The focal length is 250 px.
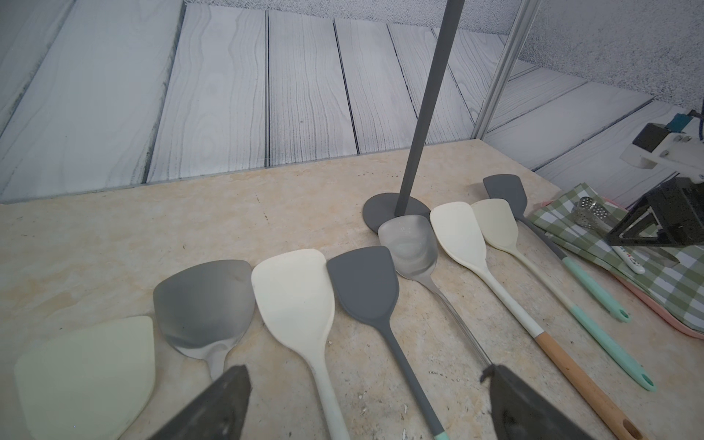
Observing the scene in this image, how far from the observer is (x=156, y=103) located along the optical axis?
0.402m

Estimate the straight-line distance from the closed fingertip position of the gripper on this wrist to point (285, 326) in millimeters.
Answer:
198

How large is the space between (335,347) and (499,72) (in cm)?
80.8

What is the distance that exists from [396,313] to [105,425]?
28.9 cm

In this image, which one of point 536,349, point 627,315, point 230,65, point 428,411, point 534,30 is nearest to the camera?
point 428,411

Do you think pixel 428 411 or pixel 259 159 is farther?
pixel 259 159

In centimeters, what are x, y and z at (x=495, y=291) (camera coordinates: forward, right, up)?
(36.0, 19.6, -8.0)

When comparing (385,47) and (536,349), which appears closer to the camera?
(536,349)

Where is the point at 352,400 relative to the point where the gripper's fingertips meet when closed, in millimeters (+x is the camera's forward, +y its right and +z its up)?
(151, -8, -106)

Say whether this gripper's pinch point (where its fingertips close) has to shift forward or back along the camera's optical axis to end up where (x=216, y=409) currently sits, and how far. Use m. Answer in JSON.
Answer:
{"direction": "back", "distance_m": 0.022}

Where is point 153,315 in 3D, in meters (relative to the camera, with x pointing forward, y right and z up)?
(0.281, -0.238, -0.088)

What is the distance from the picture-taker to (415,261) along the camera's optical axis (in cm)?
36.7

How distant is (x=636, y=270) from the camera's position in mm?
420

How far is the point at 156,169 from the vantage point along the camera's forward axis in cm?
44.9

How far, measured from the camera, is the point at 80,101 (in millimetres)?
356

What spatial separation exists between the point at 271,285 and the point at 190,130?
0.351m

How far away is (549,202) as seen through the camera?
1.828 feet

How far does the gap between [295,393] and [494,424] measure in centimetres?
21.1

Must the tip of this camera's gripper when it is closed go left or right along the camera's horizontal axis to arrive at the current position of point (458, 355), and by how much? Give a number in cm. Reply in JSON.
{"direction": "right", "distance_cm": 11.6}

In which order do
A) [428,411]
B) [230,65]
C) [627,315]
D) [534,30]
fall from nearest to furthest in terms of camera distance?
[428,411], [627,315], [230,65], [534,30]

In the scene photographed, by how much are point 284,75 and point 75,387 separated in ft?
1.640

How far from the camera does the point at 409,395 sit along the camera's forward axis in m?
0.257

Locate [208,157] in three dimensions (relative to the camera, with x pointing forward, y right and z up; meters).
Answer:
(0.483, -0.300, 0.139)

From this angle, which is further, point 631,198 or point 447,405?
point 631,198

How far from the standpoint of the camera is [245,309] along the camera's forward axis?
28.2 cm

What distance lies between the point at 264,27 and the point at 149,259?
0.398 m

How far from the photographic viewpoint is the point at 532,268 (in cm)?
39.8
